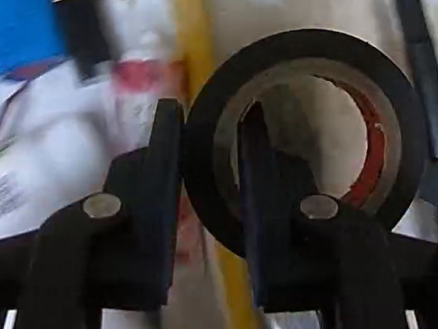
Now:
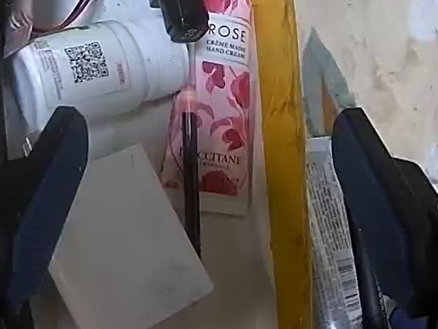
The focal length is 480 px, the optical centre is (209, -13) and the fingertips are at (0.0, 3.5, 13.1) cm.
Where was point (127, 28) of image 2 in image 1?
[42, 140]
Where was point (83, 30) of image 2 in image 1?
[0, 154]
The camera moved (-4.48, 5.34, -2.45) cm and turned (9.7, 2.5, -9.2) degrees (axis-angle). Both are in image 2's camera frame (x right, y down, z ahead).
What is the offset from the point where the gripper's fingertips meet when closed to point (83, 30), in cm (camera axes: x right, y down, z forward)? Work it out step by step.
In image 1: (0, 154)
Lens distortion: too large to triangulate
Estimated depth ≈ 15.3 cm
Right of the camera ≈ -4.2 cm
Down from the camera ≈ 1.4 cm
Offset = (right, down, depth) - fingertips = (-4.2, 1.4, 15.3) - (0.0, 3.5, 13.1) = (-4.2, -2.1, 2.2) cm
If I closed now, would that point be between the fingertips? no
